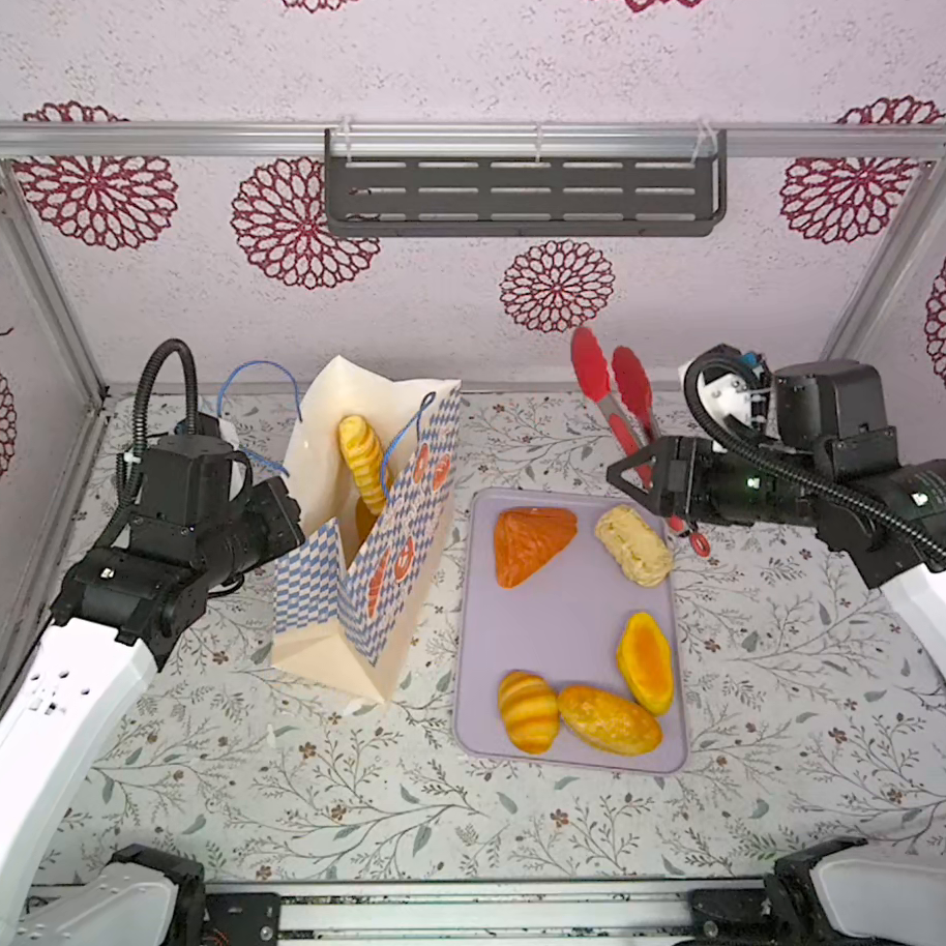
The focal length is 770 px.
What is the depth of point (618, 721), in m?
0.84
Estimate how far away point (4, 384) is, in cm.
103.5
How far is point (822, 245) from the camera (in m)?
1.09
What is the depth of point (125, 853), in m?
0.67
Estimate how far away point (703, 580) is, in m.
1.02
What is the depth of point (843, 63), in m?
0.90
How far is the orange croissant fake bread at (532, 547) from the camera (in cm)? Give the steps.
Edge pixels: (494, 547), (569, 547)
Real size ~ 9.8 cm
Apparent size = 569 - 494 = 75 px
Depth = focal length * real size / apparent size = 770 * 9.8 / 75 = 100.6 cm
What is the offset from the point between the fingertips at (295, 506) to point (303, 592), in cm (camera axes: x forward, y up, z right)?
1.5, -8.9, 0.6
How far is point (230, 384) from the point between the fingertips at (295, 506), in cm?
13.7
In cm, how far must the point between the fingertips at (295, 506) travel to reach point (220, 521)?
18.7
